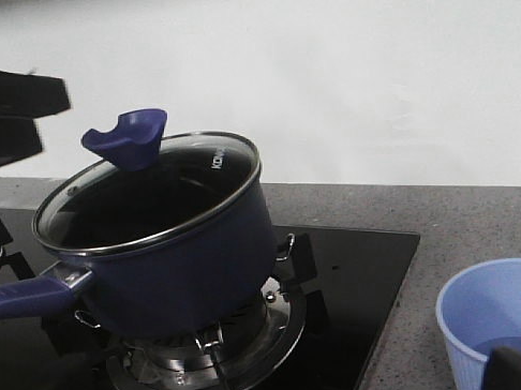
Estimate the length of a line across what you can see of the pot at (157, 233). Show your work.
Real size ≈ 14.0 cm
Edge pixels: (108, 133), (112, 331)
Size in the image = √((112 - 108)² + (331 - 133)²) = 198 px
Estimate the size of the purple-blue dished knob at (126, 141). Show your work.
Real size ≈ 4.9 cm
Edge pixels: (91, 151), (162, 133)
Size in the image = √((162 - 91)² + (151 - 133)²) = 73 px
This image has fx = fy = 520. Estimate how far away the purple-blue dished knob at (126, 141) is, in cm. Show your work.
Distance from the camera = focal length · real size / size in the image = 520 · 4.9 / 73 = 34.9 cm
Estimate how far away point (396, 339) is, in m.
0.418
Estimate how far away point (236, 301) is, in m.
0.376
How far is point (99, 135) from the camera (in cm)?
37.1
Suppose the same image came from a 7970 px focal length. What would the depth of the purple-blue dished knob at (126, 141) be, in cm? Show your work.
Distance from the camera = focal length · real size / size in the image = 7970 · 4.9 / 73 = 535.0 cm
